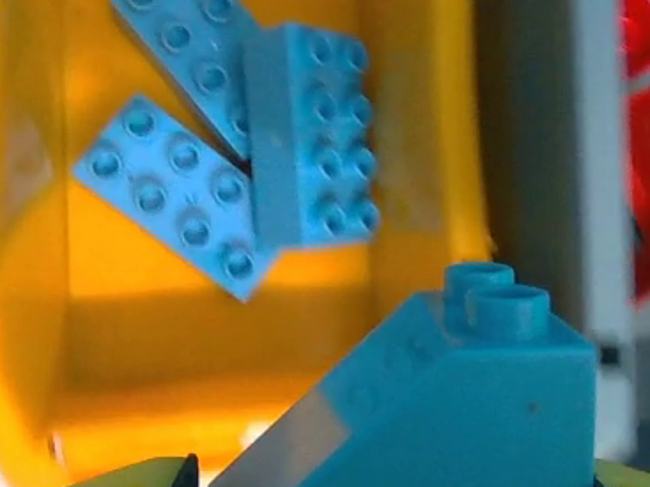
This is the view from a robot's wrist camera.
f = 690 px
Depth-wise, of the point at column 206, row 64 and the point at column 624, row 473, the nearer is the point at column 624, row 473.
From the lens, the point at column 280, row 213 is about 20 cm away.
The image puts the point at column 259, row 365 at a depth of 23 cm.
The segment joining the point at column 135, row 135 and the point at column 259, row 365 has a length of 8 cm.
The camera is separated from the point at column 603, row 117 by 13 cm.
